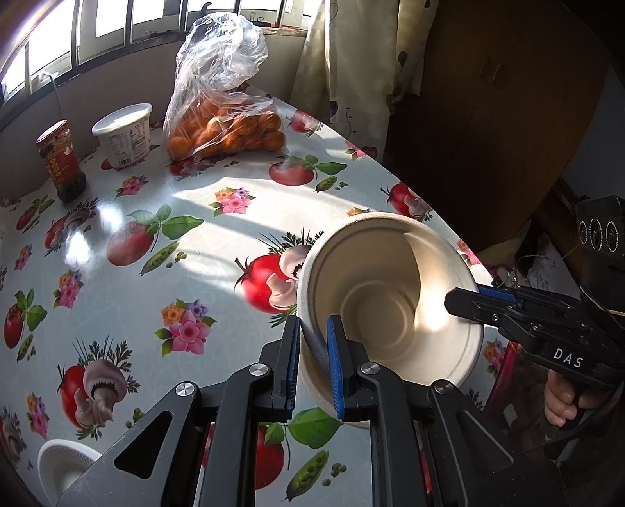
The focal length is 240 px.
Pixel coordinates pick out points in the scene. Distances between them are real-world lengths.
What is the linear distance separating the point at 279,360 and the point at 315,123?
0.438 m

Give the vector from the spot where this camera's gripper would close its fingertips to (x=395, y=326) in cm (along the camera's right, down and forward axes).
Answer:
(6.6, 1.5, 4.4)

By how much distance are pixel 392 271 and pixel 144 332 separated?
0.737ft

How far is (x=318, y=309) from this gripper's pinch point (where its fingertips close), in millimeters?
14

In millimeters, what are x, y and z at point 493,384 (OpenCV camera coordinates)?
(219, 148, 197)

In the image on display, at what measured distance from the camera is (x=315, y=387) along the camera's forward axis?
11.9cm

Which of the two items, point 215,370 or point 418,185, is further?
point 418,185

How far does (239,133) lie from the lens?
1.068 ft

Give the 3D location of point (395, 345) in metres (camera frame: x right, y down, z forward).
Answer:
(0.065, 0.064, 0.169)

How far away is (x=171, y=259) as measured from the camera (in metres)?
0.225

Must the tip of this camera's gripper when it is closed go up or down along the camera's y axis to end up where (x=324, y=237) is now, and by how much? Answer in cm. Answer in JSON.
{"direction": "up", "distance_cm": 5.0}

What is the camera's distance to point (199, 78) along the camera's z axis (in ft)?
0.821

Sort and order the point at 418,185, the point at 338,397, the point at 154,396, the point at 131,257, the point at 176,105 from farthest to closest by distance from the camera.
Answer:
1. the point at 418,185
2. the point at 176,105
3. the point at 131,257
4. the point at 154,396
5. the point at 338,397

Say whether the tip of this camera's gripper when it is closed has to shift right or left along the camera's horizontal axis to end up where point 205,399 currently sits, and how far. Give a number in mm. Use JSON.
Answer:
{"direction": "left", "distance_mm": 35}

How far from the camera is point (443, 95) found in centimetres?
63.7

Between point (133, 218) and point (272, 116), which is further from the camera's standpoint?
point (272, 116)

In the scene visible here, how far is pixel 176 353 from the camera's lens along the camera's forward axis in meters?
0.173

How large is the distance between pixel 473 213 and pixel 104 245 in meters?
1.102

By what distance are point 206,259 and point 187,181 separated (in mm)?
146

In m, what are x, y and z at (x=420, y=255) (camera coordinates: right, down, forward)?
(0.084, -0.005, 0.171)

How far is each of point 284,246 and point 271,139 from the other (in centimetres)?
20.8

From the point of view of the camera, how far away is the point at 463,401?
56 millimetres

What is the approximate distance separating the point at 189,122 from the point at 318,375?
0.386m

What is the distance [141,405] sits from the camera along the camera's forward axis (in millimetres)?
138

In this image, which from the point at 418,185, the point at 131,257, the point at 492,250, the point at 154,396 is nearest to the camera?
the point at 154,396

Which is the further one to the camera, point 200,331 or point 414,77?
point 414,77

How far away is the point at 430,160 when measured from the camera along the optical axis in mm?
828
